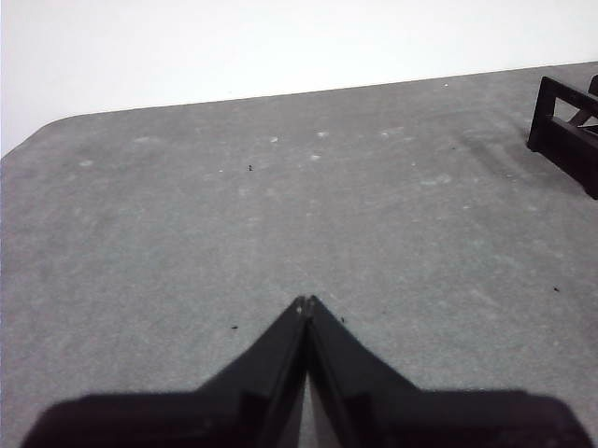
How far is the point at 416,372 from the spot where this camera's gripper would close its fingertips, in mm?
147

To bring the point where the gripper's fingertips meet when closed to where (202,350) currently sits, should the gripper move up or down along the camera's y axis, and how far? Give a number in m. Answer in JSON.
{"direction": "down", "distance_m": 0.051}

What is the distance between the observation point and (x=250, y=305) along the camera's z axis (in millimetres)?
301

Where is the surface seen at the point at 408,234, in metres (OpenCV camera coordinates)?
(0.086, 0.009, 0.356)

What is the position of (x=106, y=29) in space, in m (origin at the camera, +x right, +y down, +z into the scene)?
(-0.304, -0.298, 0.649)

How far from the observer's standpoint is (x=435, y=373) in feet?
0.797

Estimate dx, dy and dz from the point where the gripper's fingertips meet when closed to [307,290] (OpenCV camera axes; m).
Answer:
(0.000, 0.019, 0.185)

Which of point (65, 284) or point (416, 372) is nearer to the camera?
point (416, 372)

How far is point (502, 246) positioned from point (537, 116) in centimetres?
20.3

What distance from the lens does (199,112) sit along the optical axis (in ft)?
2.248

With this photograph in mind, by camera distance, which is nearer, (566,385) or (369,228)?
(566,385)

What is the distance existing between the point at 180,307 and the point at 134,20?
1.744 ft

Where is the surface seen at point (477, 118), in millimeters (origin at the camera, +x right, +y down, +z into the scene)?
(226, -140, 559)

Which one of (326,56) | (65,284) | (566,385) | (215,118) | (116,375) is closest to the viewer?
(566,385)

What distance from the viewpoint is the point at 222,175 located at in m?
0.478

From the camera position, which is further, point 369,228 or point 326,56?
point 326,56

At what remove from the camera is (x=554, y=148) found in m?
0.436

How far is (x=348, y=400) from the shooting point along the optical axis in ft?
0.228

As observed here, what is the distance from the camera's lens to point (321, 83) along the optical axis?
0.727 meters

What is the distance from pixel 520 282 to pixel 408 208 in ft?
0.395

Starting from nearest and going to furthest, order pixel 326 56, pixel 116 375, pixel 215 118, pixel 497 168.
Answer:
pixel 116 375 → pixel 497 168 → pixel 215 118 → pixel 326 56

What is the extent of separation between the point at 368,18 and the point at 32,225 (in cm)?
55.8

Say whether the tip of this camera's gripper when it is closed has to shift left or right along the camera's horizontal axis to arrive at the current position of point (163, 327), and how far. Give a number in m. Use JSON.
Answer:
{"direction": "left", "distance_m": 0.098}

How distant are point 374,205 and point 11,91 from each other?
25.11 inches

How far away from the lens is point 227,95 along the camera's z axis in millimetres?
722

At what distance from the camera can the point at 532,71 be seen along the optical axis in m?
0.716

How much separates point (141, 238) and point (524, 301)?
0.313 metres
